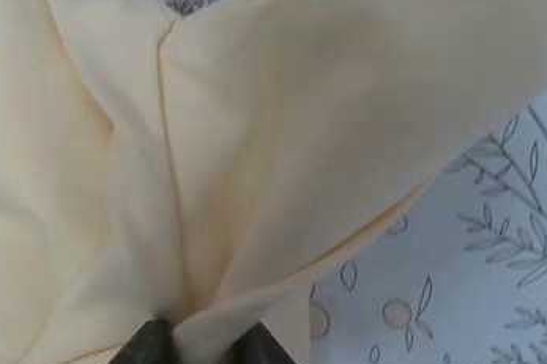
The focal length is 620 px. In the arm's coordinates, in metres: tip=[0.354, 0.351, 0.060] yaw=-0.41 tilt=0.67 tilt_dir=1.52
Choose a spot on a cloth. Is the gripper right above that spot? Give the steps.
Cloth: pixel (147, 161)
Where the gripper would land: (202, 333)
Gap right in the picture ≈ -0.011 m
Gap up in the picture ≈ 0.041 m
Picture right, in the arm's axes = (cos(yaw), sin(yaw)) = (cos(-0.41), sin(-0.41)) = (0.917, -0.399)
Picture up, in the arm's axes = (-sin(yaw), cos(yaw)) = (0.399, 0.917)
Move = gap right × picture right + gap up × picture up = -0.011 × (0.917, -0.399) + 0.041 × (0.399, 0.917) = (0.006, 0.042) m
New position = tip + move = (0.354, 0.351) + (0.006, 0.042) = (0.360, 0.393) m
Distance to move = √(0.006² + 0.042²) = 0.042 m
Lined up (within 0.02 m)? 0.042 ≥ 0.02, so no
